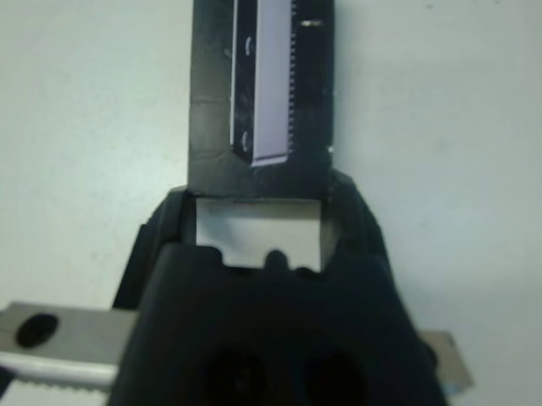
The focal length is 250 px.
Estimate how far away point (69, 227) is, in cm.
11.6
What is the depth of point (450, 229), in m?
0.10
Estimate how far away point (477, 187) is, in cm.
10.3
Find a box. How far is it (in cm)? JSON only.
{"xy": [262, 74], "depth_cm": 9.4}
